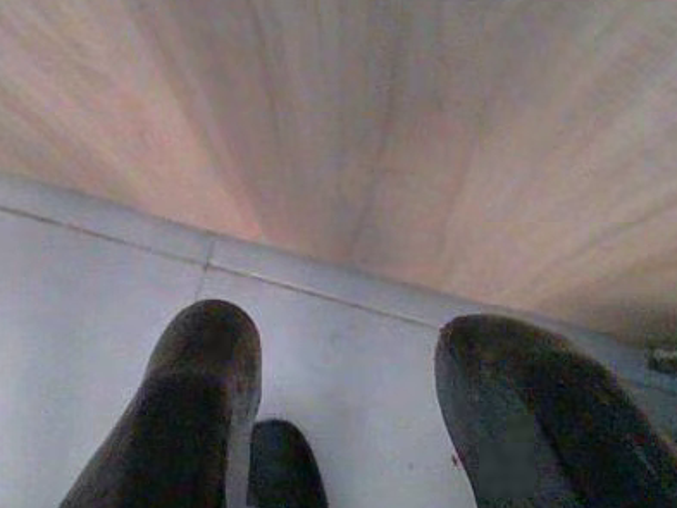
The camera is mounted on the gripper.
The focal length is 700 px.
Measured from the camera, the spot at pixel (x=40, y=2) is 9.0 inches away.
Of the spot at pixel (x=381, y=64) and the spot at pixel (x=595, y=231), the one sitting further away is the spot at pixel (x=595, y=231).
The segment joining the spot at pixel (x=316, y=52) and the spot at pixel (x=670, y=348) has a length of 18.7 inches.
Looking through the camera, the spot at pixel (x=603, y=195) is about 10.6 inches away.
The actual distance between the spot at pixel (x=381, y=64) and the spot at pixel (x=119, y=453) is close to 6.6 inches.
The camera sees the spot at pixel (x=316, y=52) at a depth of 8.5 inches.
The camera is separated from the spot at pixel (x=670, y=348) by 22.9 inches.
